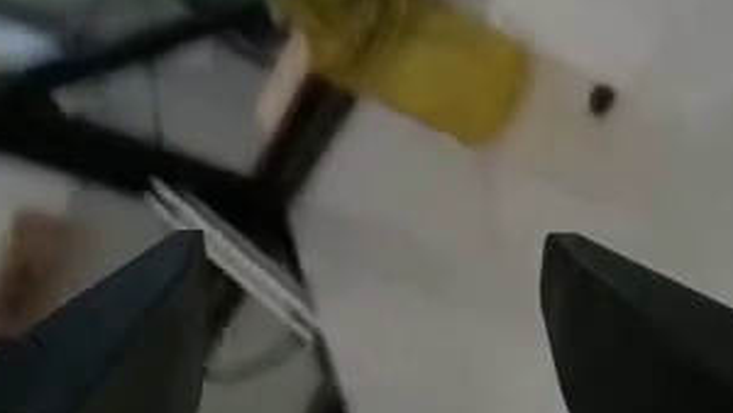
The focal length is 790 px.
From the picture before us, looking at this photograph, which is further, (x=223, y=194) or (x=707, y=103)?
(x=223, y=194)

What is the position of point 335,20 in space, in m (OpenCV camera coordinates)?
(-0.014, -0.082, 0.347)

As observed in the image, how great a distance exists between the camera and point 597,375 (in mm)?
94

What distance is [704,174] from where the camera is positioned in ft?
1.000

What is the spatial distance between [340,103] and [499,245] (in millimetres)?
224

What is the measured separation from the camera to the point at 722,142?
0.302 m

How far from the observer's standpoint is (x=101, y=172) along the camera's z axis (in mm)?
536

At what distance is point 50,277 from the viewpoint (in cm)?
551.0

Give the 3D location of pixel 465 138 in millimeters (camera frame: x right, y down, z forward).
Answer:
(50, -36, 417)

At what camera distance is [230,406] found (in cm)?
59.4

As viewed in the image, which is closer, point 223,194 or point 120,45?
point 120,45

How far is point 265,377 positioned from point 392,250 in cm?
15.8

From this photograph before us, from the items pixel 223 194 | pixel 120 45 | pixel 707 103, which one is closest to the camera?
pixel 707 103

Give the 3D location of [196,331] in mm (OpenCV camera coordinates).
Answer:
(-21, 15, 96)

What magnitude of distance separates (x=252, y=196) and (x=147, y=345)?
51.8cm

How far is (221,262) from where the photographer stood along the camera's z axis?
1.788 feet

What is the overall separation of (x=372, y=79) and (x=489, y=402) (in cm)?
15.3

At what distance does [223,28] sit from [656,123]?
279 mm

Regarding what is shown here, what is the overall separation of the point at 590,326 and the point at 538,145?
299mm

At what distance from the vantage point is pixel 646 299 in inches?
3.42

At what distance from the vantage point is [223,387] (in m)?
0.618

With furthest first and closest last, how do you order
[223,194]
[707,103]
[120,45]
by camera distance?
[223,194], [120,45], [707,103]
